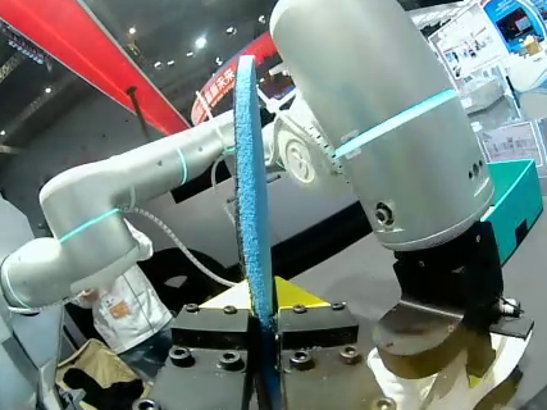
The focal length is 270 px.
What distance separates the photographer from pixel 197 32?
514.6 cm

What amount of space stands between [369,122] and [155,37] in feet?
20.954

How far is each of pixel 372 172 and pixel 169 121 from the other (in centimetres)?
707.3

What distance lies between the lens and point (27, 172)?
4309 mm

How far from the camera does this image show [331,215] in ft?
8.985

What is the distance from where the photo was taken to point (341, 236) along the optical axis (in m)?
2.754

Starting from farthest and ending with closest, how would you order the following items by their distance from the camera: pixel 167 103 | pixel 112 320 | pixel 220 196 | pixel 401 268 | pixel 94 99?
pixel 167 103, pixel 94 99, pixel 220 196, pixel 112 320, pixel 401 268

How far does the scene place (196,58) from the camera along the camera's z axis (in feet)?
19.235

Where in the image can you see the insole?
[255,181]

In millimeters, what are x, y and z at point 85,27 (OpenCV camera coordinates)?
(-3591, -3310, 3408)

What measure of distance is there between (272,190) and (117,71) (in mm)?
4799

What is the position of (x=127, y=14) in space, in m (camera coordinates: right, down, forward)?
(-2.868, -3.695, 3.797)

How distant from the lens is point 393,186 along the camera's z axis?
0.143m

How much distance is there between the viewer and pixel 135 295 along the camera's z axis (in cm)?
115.4

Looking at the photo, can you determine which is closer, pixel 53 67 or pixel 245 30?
pixel 53 67

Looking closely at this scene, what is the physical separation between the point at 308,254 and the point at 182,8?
5300 mm

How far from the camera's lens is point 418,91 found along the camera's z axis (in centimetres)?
12.4

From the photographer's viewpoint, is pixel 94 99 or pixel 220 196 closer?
pixel 220 196
